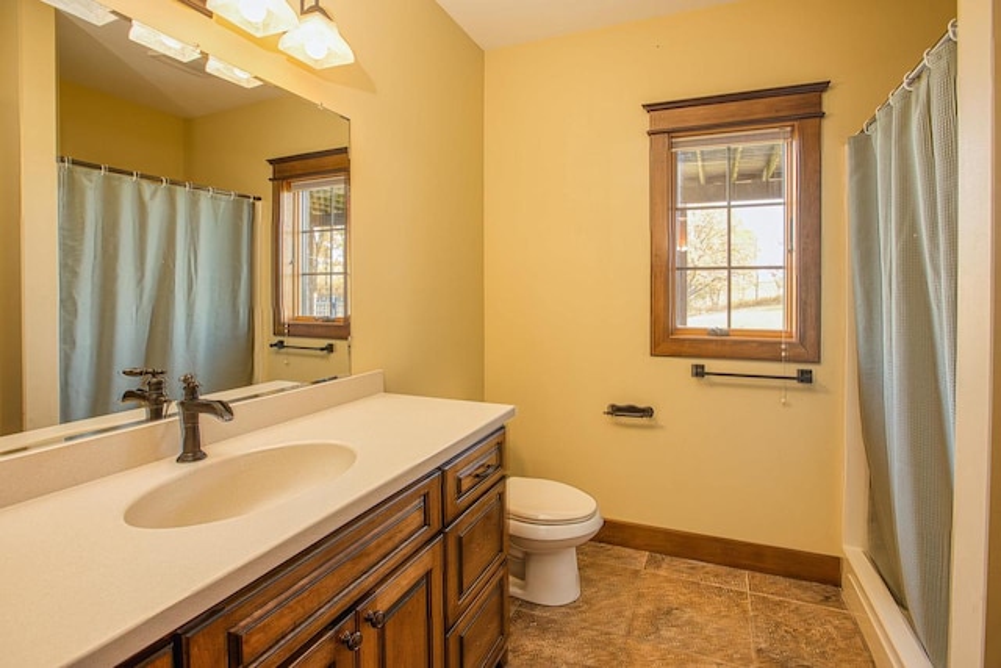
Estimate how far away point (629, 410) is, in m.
2.496
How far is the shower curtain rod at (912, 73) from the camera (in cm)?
124.2
